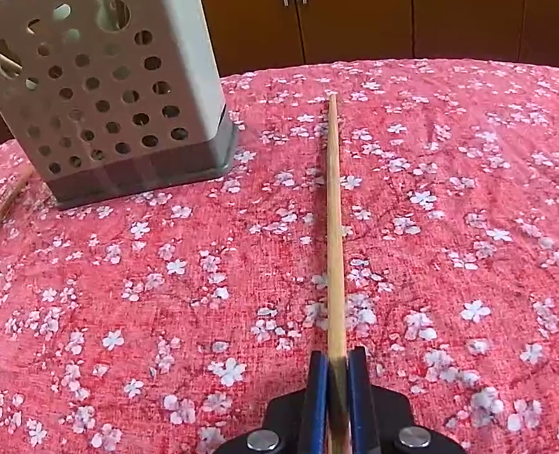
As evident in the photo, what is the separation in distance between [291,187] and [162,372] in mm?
105

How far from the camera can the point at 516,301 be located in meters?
0.121

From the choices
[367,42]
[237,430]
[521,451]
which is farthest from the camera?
[367,42]

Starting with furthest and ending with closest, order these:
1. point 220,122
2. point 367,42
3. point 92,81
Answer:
point 367,42
point 220,122
point 92,81

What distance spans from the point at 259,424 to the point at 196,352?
37mm

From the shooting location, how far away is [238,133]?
0.236m

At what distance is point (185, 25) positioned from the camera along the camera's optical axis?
0.520 feet

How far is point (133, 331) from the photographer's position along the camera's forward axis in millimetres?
147

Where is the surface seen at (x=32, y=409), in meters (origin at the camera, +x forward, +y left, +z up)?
(0.128, 0.107, -0.071)

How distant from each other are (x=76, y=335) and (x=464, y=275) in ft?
0.532

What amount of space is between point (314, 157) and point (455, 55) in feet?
4.052

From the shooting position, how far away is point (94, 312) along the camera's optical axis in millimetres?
159

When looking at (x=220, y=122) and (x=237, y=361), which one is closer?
(x=237, y=361)

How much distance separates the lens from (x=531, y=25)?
101.8 cm

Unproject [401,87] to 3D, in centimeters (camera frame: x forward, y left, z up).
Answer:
(25.0, -8.0, 9.7)

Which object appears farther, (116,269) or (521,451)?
(116,269)

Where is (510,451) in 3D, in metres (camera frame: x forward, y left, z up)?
(0.086, -0.065, -0.065)

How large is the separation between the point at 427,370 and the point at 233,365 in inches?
2.53

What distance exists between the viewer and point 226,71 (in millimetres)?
1250

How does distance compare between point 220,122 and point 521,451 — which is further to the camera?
point 220,122

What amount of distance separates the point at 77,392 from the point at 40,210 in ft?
0.503

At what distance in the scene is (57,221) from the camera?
219 millimetres

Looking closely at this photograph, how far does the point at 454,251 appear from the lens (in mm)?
144
